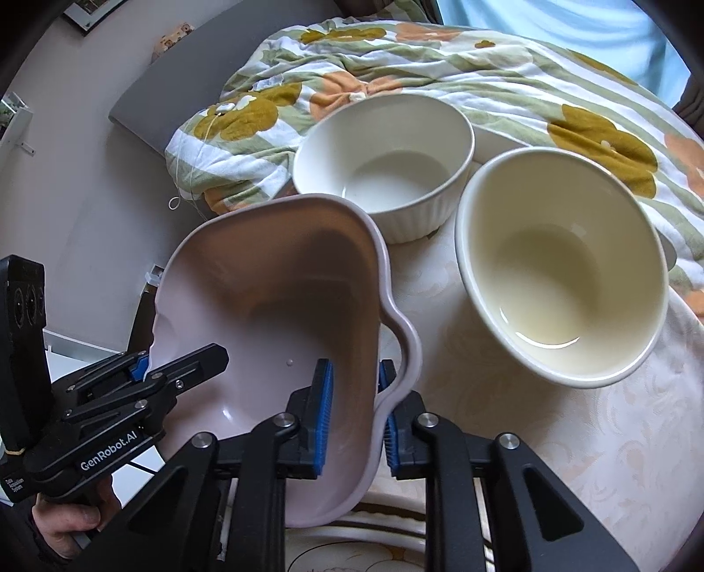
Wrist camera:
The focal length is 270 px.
[request] Looking at this photo, what's the depth of the surface at (x=447, y=291)?
[reply] around 14.9 centimeters
[request] Guess how far the surface at (x=336, y=505) is from the lens.
[reply] around 6.8 centimeters
[request] Do you think the surface at (x=308, y=425) or the surface at (x=324, y=109) is closer to the camera?
[reply] the surface at (x=308, y=425)
[request] What is the distance between the camera and the surface at (x=548, y=221)?
[reply] around 11.3 centimeters
[request] Determine the distance from the surface at (x=548, y=221) to the surface at (x=308, y=425).
[reply] around 14.8 centimeters
[request] How far would I have to move to get from the surface at (x=336, y=505) to the surface at (x=447, y=291) in a straight line?
[reply] around 12.3 centimeters
[request] From the camera's point of view, which is nearer: the surface at (x=499, y=335) or the surface at (x=471, y=203)?
[reply] the surface at (x=499, y=335)
[request] Between the surface at (x=471, y=203) and the surface at (x=499, y=335), what's the distance?
[reply] around 5.9 centimeters
